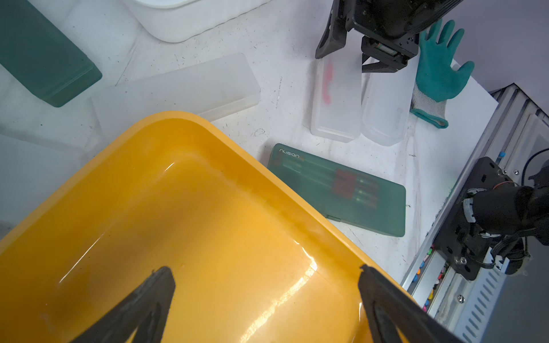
Input: To slide the yellow tray seen at (x=172, y=200) to the horizontal centre of the photo, which way should it move, left or right?
Output: Right.
Input: Would it be wrong to say the part of the yellow tray seen at (x=172, y=200) is in the left half of the picture?
Output: No.
